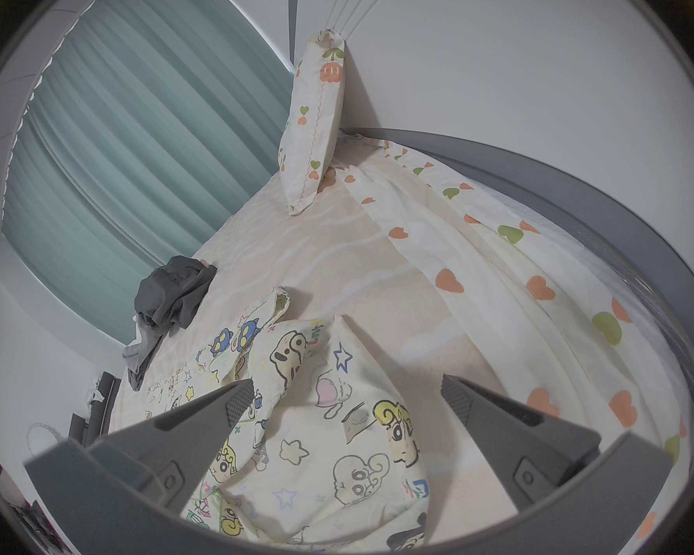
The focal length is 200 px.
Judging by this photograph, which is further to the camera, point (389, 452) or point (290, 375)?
point (290, 375)

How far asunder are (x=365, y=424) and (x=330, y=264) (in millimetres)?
173

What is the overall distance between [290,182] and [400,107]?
0.287 m

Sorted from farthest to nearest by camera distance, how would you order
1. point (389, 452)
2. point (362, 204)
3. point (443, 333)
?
1. point (362, 204)
2. point (443, 333)
3. point (389, 452)

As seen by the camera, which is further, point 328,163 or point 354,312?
point 328,163

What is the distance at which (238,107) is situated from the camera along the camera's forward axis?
93.1 cm

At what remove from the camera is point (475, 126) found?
0.597 ft

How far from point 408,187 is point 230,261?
1.532 feet

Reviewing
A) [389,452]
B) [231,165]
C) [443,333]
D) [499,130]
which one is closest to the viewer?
[389,452]

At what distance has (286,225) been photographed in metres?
0.409

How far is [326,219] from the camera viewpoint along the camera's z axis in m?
0.330

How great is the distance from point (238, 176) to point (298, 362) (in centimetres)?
144.7

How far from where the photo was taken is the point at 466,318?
124 millimetres

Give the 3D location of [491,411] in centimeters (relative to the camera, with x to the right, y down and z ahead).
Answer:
(4.9, 4.5, 5.2)

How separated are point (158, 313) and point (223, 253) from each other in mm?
284

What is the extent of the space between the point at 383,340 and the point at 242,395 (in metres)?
0.105

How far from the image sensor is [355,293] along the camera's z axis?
192 millimetres

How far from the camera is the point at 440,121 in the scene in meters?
0.234

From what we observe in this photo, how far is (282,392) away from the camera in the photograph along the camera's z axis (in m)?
0.140

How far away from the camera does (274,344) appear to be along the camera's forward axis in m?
0.163

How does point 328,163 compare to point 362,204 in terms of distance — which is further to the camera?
point 328,163

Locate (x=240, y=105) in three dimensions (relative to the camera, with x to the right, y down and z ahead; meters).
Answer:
(-0.662, -1.079, 0.930)

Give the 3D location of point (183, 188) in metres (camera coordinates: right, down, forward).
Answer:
(-1.123, -0.617, 1.074)
